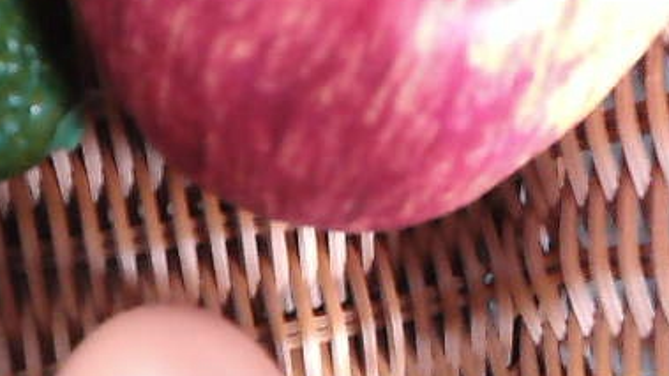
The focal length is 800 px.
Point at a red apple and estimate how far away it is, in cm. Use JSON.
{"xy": [348, 25], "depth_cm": 7.2}
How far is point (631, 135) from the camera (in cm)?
11.8
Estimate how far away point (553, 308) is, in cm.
13.6
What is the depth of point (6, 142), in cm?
10.6
